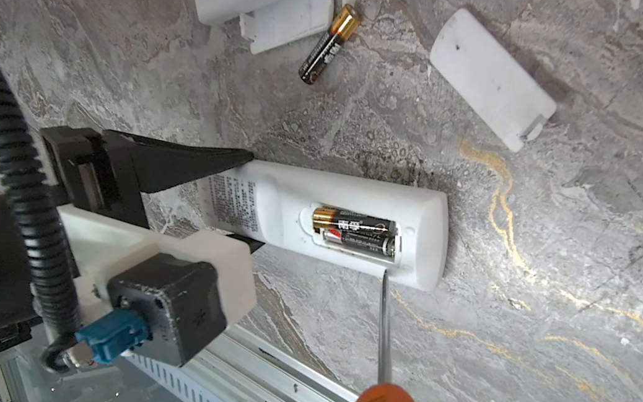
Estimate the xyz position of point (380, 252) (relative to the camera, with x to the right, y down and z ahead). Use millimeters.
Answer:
(30, 25, 207)

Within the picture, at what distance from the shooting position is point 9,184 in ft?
0.41

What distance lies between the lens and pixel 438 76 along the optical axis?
0.651ft

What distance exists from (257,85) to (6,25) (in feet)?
1.03

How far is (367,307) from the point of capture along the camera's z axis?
0.26 meters

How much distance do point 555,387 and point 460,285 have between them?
0.07 m

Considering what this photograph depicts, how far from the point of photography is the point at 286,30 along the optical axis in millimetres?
244

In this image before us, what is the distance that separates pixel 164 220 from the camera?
370mm

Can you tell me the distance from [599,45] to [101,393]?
63.1cm

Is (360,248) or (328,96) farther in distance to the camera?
(328,96)

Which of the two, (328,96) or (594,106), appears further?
(328,96)

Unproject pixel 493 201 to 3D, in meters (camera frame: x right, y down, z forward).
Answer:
(0.083, 0.000, 0.193)

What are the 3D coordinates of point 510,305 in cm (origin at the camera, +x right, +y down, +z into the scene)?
(9.6, 5.0, 19.6)

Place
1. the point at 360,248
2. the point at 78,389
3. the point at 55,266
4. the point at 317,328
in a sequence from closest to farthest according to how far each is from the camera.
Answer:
the point at 55,266 < the point at 360,248 < the point at 317,328 < the point at 78,389

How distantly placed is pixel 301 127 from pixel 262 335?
0.16 metres

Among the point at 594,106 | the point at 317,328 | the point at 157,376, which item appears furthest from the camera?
the point at 157,376

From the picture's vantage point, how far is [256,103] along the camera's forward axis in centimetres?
27.6

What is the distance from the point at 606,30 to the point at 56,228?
0.651 feet

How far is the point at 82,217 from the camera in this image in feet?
0.64

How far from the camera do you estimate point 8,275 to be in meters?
0.20

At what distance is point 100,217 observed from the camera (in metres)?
0.20

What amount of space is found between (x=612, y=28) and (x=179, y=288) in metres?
0.18

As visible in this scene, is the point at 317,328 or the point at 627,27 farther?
the point at 317,328
